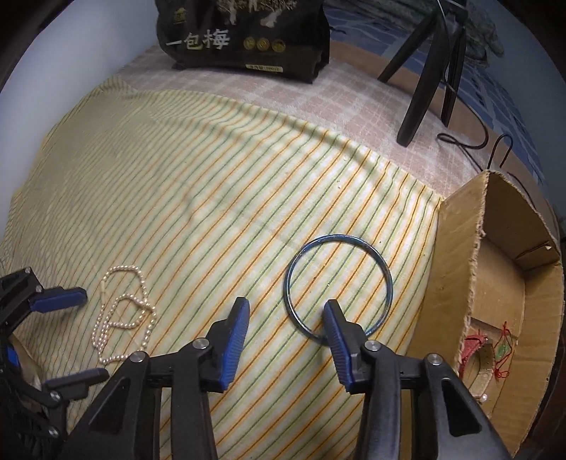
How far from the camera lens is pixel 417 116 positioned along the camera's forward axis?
15.6 centimetres

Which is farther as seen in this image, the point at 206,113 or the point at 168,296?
the point at 206,113

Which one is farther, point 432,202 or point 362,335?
point 432,202

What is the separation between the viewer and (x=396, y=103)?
0.19 meters

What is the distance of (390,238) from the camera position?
139mm

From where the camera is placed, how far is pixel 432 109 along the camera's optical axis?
0.20 metres

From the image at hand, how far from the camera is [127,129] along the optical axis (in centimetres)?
17.3

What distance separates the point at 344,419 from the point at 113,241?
0.22 m

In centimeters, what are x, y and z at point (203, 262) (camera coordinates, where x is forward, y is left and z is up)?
(13.4, 5.2, -1.1)

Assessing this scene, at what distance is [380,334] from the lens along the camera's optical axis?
121 millimetres

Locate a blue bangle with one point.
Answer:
(338, 287)

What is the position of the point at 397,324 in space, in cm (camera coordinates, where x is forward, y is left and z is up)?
(12.2, -7.4, -5.1)

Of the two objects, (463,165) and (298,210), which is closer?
(298,210)

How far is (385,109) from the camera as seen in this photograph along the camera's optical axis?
18.8 centimetres

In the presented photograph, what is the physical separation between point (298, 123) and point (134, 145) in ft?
0.54

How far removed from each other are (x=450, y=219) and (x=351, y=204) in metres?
0.07

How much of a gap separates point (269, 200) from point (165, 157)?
0.11m

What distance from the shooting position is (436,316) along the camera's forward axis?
3.80 inches

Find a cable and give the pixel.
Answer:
(495,149)

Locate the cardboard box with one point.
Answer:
(456, 255)
